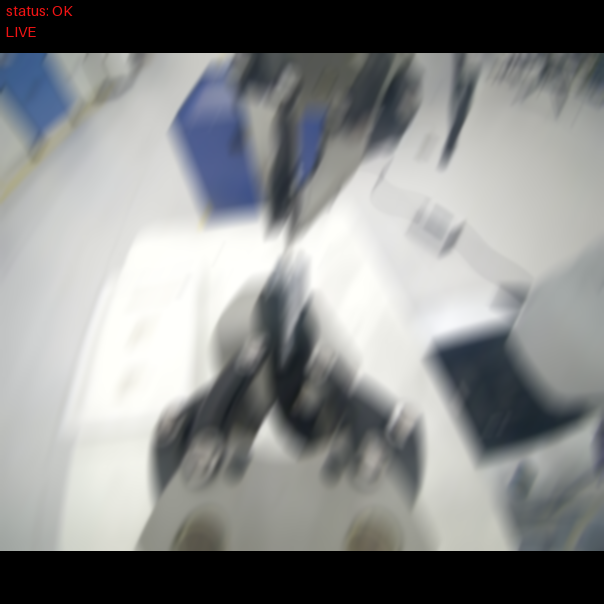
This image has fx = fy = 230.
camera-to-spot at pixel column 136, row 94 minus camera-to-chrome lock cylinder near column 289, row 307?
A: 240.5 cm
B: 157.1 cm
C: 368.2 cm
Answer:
C: 368.2 cm
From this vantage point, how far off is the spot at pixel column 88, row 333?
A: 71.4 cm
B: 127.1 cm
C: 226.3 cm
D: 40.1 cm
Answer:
D: 40.1 cm
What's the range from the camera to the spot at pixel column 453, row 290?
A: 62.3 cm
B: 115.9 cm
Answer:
B: 115.9 cm
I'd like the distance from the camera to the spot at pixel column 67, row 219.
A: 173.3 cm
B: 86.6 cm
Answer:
A: 173.3 cm
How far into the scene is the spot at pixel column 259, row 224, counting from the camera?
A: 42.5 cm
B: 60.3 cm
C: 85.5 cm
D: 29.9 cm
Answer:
B: 60.3 cm
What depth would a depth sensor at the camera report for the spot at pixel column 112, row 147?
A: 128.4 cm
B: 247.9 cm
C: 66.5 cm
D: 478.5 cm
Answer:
B: 247.9 cm
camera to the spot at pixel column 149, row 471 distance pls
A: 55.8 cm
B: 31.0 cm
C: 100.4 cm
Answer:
B: 31.0 cm
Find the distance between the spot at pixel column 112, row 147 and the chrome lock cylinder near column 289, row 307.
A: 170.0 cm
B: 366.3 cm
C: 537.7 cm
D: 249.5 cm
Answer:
B: 366.3 cm
